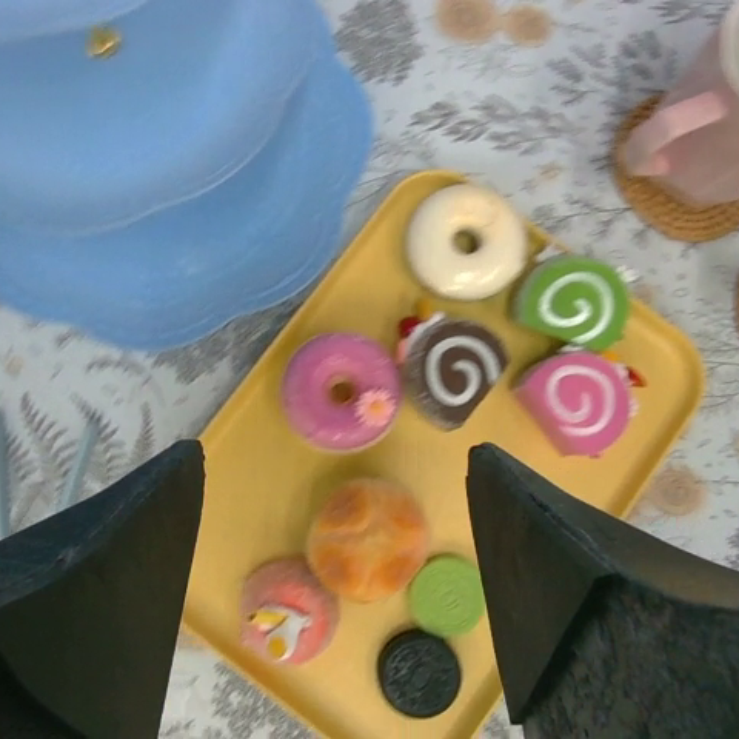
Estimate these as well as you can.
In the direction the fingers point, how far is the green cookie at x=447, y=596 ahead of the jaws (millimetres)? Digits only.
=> 63
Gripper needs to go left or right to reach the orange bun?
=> right
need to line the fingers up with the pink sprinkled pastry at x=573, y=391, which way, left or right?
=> right
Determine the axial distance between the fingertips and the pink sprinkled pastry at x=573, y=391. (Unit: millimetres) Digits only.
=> 145
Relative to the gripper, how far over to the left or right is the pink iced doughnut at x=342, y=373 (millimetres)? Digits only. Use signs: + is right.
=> 3
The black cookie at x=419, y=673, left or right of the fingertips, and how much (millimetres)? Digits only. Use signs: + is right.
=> 46
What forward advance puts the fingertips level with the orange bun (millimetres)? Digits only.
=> 77
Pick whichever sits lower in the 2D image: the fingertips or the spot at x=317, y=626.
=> the spot at x=317, y=626
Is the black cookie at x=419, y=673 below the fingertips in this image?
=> yes
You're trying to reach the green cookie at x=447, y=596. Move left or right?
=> right
